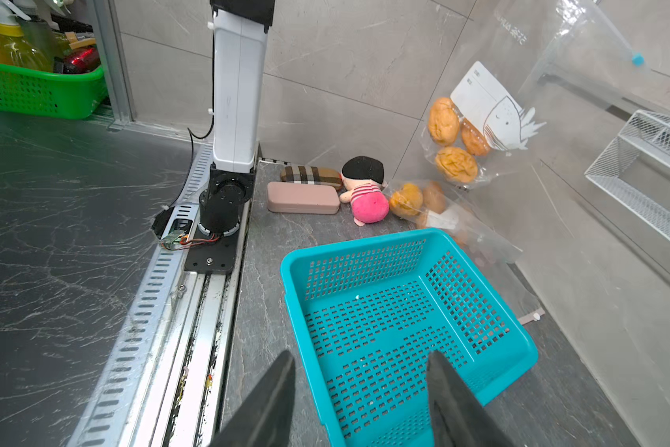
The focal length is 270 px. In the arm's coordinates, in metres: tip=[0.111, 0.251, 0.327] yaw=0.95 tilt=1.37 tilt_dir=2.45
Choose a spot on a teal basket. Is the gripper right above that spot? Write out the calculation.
Teal basket: pixel (391, 297)
Where the gripper would land: below the picture
Gap right in the picture ~ 0.163 m
Gap up in the picture ~ 0.263 m
Picture right, in the arm's axes = (cos(yaw), sin(yaw)) = (cos(0.95), sin(0.95)) = (0.582, 0.813)
Picture up, in the arm's axes = (-sin(yaw), cos(yaw)) = (-0.813, 0.582)
Move = gap right * picture right + gap up * picture up = 0.163 * (0.582, 0.813) + 0.263 * (-0.813, 0.582) = (-0.119, 0.286) m
Target = tip + move = (0.111, 0.251) + (-0.119, 0.286) = (-0.008, 0.537) m
Distance to move = sqrt((-0.119)**2 + 0.286**2) = 0.310 m
Lined up (within 0.02 m)? 0.310 >= 0.02, so no
